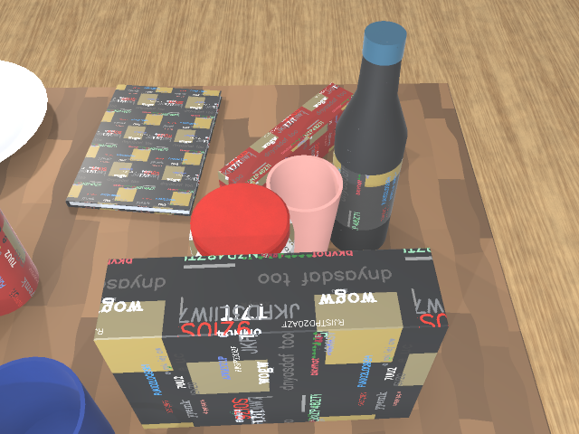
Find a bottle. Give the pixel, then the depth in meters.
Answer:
(371, 142), 0.462 meters

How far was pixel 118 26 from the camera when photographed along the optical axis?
94.47 inches

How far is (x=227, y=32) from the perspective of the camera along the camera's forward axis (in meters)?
2.374

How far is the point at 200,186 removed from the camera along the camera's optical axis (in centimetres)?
63.2

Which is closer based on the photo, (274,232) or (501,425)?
(274,232)

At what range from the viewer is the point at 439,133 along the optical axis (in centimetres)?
68.4

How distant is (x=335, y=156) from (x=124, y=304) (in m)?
0.225

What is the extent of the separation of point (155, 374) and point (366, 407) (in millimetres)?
167

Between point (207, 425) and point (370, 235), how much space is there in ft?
0.732

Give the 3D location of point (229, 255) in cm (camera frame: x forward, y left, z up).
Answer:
(38.6, 4.0, -2.5)

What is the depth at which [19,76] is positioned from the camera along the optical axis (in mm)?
721

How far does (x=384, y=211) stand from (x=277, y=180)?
0.334ft

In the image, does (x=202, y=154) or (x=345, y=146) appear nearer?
(x=345, y=146)

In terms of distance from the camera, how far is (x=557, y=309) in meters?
1.563

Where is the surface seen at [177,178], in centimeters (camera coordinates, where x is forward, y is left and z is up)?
(62.6, 12.0, 4.1)

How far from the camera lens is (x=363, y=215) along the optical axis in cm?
52.7

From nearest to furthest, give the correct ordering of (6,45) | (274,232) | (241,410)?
(274,232) → (241,410) → (6,45)

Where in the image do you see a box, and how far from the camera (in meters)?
[271, 335], 0.353 meters

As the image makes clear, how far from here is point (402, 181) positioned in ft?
2.089
